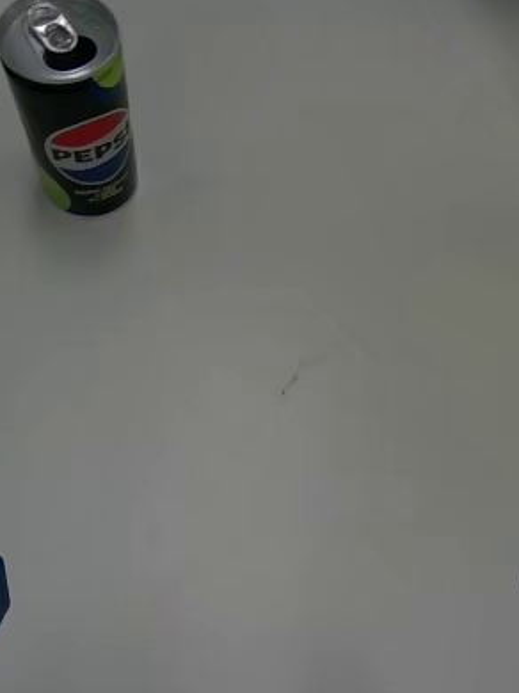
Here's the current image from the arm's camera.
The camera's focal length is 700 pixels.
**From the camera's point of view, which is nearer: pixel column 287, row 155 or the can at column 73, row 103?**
That would be the can at column 73, row 103.

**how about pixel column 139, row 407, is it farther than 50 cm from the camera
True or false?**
False.

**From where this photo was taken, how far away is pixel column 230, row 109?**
41.9 cm, roughly.

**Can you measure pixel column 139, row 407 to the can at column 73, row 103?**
roughly 14.1 cm

